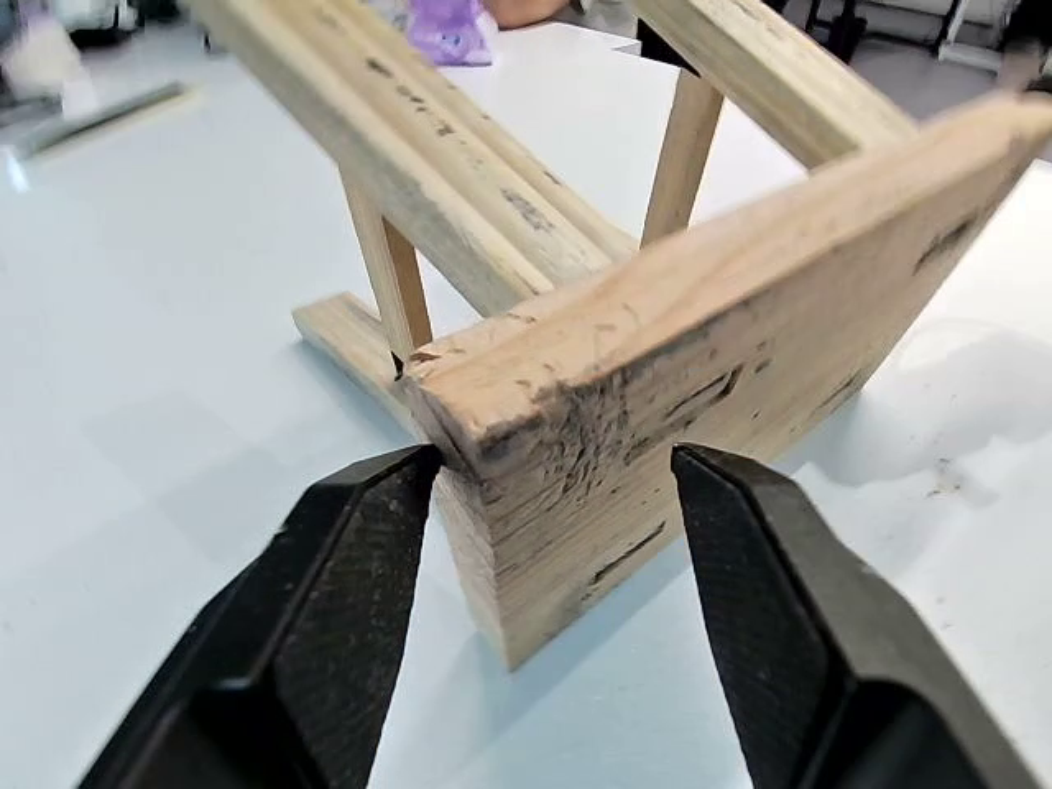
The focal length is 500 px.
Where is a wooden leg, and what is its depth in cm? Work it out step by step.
Pixel: (696, 106)
Endpoints: (660, 157), (703, 168)
Apparent size = √((703 − 660)² + (168 − 157)²) = 44 px
True size ≈ 1.7 cm
Distance from the camera = focal length × true size ÷ apparent size = 500 × 1.7 ÷ 44 = 19.3 cm
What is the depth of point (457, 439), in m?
0.083
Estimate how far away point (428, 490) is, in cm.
9.4
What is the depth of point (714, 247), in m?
0.104
